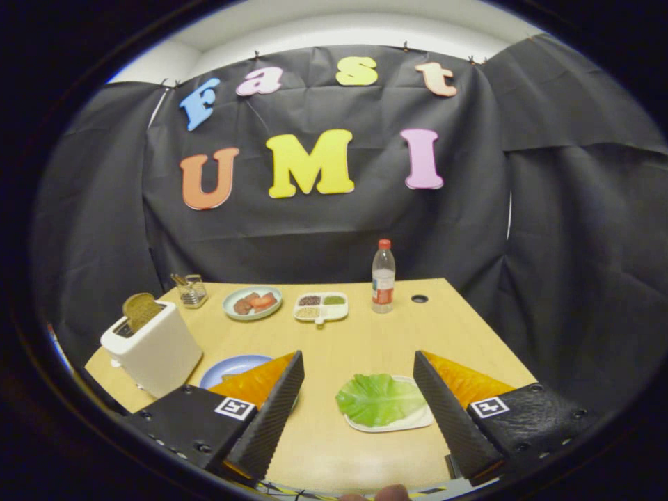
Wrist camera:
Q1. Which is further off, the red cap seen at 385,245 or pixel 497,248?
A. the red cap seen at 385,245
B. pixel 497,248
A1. B

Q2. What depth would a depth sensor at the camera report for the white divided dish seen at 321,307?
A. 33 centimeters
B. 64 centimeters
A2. B

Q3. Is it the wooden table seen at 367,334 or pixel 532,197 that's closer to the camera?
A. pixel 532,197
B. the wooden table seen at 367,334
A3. B

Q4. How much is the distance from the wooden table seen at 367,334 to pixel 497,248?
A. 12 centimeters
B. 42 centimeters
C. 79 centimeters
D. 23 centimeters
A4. C

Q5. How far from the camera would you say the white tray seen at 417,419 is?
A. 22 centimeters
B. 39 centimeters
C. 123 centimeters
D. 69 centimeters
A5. A

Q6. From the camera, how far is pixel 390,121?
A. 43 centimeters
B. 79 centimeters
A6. B

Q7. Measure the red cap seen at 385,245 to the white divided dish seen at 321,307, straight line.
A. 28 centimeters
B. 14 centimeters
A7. A

